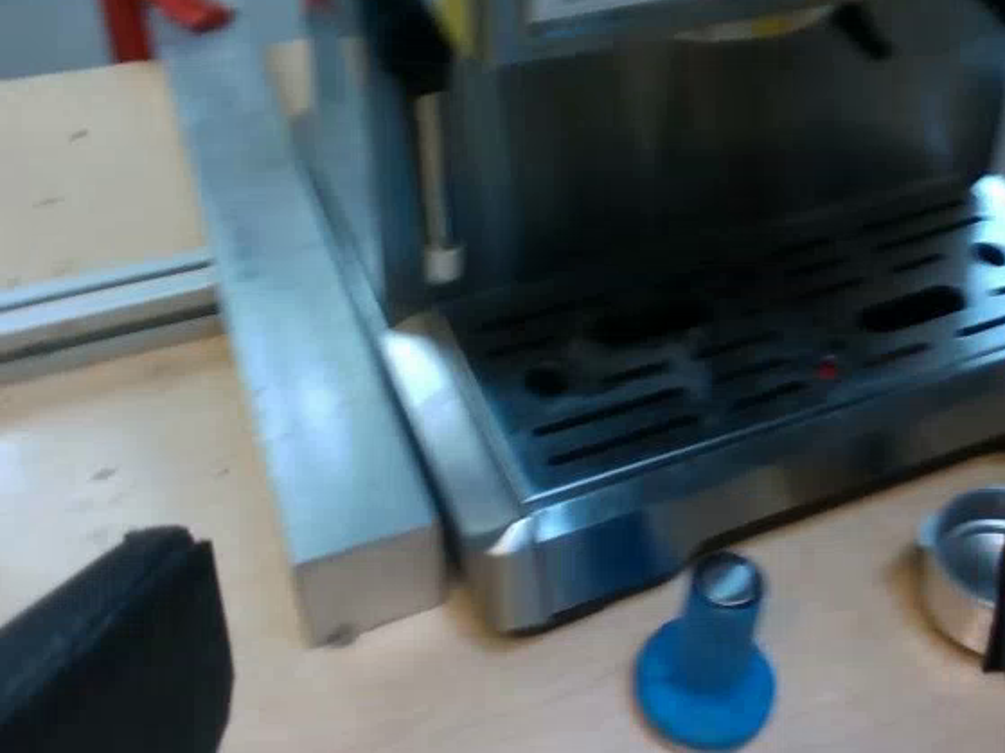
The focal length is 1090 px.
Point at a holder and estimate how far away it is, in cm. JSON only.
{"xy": [977, 547], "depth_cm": 42.9}
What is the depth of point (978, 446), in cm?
49.1
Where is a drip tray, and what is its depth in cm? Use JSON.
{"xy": [773, 376], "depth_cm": 44.1}
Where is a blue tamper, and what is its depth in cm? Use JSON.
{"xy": [705, 674], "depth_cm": 36.8}
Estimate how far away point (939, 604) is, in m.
0.413
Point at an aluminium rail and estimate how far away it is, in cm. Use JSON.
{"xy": [288, 358], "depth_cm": 44.4}
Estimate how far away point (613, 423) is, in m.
0.418
